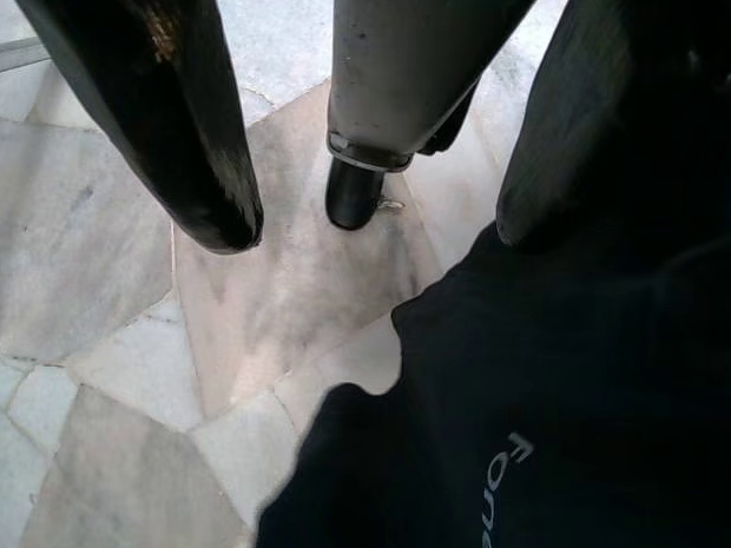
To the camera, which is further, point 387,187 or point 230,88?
point 387,187

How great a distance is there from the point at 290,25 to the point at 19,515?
77.0 centimetres

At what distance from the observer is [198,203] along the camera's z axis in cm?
7.1

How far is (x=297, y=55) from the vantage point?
623mm

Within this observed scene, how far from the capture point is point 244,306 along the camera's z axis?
0.633m

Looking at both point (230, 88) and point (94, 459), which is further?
point (94, 459)

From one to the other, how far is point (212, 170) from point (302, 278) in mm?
571

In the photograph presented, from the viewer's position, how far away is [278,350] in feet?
2.086

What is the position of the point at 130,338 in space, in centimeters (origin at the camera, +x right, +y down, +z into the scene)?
(-32.4, 8.9, 64.3)

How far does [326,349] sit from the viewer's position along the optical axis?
63.4cm

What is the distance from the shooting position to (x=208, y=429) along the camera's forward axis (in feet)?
2.103

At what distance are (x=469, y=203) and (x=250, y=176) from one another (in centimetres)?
57.3

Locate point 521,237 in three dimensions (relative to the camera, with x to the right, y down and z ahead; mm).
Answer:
(33, -8, 99)

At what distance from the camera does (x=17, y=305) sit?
2.095ft

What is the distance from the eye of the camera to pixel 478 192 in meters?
0.634

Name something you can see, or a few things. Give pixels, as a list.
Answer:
- black garment [557,402]

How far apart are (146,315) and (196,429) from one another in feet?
0.562
